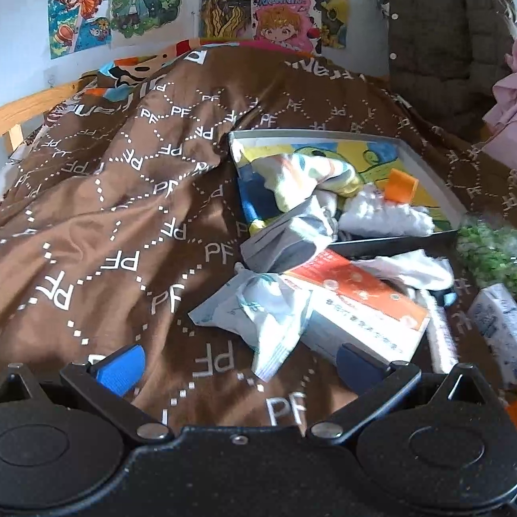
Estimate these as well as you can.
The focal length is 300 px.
The grey cloth at (x=285, y=239), length end to end? 0.092 m
Of the two, the striped cloth at (x=313, y=175) and the pale cloth at (x=261, y=314), which one is farther back? The striped cloth
Is it the white cloth at (x=388, y=215) or the grey cloth at (x=285, y=239) that's farther from the camera? The white cloth
